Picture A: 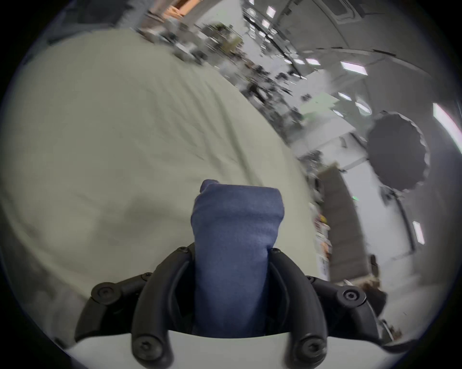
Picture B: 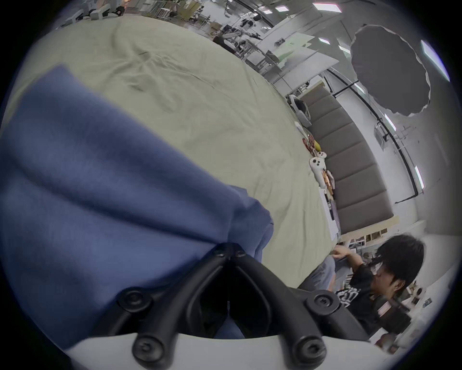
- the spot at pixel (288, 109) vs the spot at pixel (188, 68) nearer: The spot at pixel (188, 68)
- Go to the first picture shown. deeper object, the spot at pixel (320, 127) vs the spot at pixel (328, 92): The spot at pixel (328, 92)
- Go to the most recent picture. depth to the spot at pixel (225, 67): 0.33 meters
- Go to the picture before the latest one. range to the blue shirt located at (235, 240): 0.08 meters
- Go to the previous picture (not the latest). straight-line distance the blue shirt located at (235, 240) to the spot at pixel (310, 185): 1.29 meters
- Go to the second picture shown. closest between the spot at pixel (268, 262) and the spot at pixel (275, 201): The spot at pixel (268, 262)
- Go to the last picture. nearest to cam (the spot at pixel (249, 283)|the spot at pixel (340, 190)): The spot at pixel (249, 283)
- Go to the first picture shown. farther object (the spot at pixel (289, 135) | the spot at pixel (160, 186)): The spot at pixel (289, 135)
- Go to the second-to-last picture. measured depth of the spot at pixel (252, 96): 3.36 meters
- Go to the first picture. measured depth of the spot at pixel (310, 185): 1.14 meters
